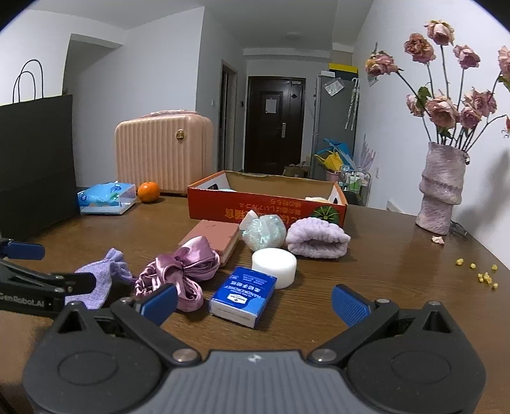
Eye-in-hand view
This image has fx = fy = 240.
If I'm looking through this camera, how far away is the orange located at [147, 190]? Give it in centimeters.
58.9 centimeters
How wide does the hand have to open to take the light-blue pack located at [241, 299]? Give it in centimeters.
5.5 centimeters
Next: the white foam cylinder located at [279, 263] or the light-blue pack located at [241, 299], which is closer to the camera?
The light-blue pack
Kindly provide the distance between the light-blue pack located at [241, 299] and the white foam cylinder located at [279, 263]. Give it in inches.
3.2 inches
